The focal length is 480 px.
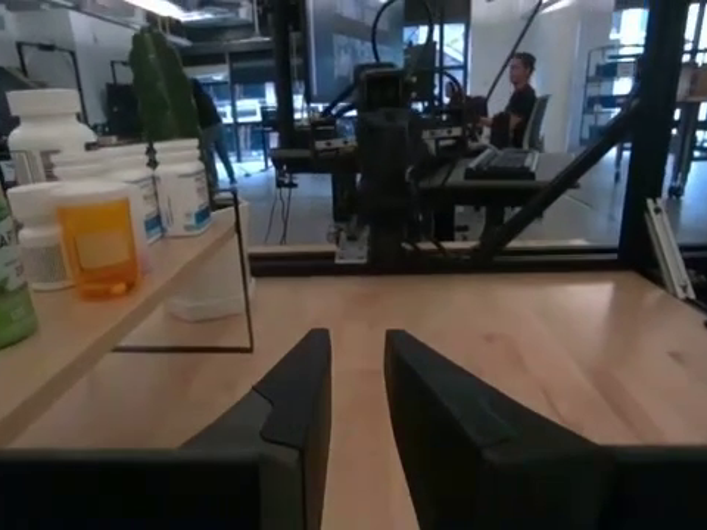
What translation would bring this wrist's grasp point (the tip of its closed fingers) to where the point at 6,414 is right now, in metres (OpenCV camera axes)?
(-0.132, 0.036, 0.058)

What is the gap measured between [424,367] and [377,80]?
53.9 cm

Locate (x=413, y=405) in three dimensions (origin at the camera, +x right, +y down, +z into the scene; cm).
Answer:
(1.0, 2.5, 8.4)

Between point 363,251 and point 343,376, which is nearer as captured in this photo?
point 343,376

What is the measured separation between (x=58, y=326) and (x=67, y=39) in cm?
597.9

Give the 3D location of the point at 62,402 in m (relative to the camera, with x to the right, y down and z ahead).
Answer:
(-0.276, 0.131, 0.428)

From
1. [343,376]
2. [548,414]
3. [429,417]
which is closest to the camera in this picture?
[429,417]

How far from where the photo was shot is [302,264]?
0.77 metres

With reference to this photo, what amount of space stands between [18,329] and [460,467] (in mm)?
240

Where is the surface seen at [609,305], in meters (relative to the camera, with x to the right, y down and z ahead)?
(0.315, 0.050, 0.614)

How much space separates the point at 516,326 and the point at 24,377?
497mm

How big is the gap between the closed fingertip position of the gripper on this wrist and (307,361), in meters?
0.03

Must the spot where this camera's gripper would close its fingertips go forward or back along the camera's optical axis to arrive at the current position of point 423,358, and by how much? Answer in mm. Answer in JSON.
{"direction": "back", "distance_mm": 20}

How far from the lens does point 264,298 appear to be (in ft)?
2.21

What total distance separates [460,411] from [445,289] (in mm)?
628

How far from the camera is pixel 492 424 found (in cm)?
6.5

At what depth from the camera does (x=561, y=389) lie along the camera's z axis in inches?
17.29

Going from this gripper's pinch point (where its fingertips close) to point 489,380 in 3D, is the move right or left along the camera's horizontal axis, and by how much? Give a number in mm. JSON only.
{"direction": "right", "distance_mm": 125}

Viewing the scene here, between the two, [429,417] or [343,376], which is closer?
[429,417]

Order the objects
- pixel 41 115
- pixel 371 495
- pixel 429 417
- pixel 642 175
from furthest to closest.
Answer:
pixel 642 175 > pixel 41 115 > pixel 371 495 > pixel 429 417

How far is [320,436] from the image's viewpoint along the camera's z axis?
3.04 inches

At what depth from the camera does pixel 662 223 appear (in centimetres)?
68.2

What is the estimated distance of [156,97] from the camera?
541 mm

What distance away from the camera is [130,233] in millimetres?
286

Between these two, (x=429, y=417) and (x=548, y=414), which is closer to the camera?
(x=429, y=417)

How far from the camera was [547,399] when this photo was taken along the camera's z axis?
0.42 m
